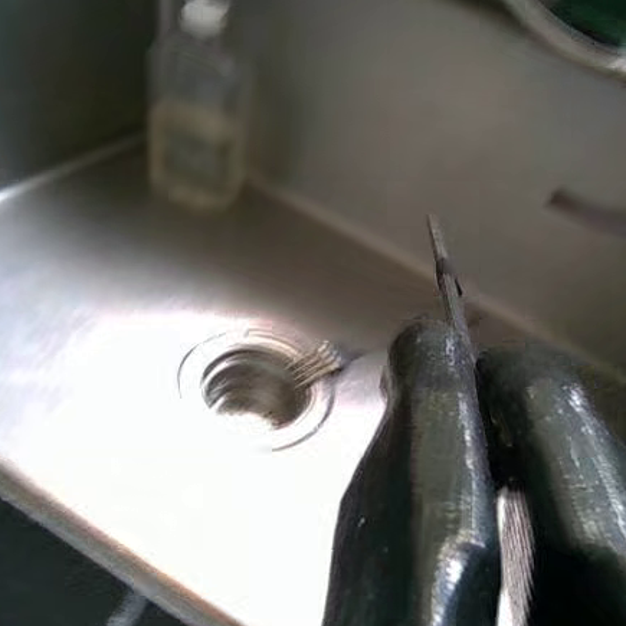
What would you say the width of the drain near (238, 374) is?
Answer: 10.8 centimetres, roughly.
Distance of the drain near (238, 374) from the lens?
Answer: The depth is 42.5 centimetres.
